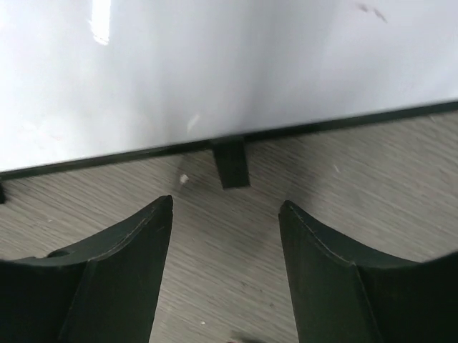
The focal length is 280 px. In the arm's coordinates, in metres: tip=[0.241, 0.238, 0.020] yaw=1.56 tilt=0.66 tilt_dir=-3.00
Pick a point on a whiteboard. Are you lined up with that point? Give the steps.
Whiteboard: at (105, 78)
Spot straight below the gripper: (226, 201)
Gap right in the picture: about -0.063 m
Gap up in the picture: about 0.065 m
Picture right, in the arm's axes = (cos(yaw), sin(yaw)) = (cos(1.56), sin(1.56)) = (0.011, 1.000)
Picture up, in the arm's axes = (-sin(yaw), cos(yaw)) = (-1.000, 0.011)
Move = gap right * picture right + gap up * picture up = -0.063 * (0.011, 1.000) + 0.065 * (-1.000, 0.011) = (-0.066, -0.062) m
Goal = tip + move = (0.241, 0.238) + (-0.066, -0.062) = (0.175, 0.176) m
Length of the move = sqrt((-0.066)^2 + (-0.062)^2) = 0.091 m
Lined up (within 0.02 m)? 0.091 >= 0.02, so no
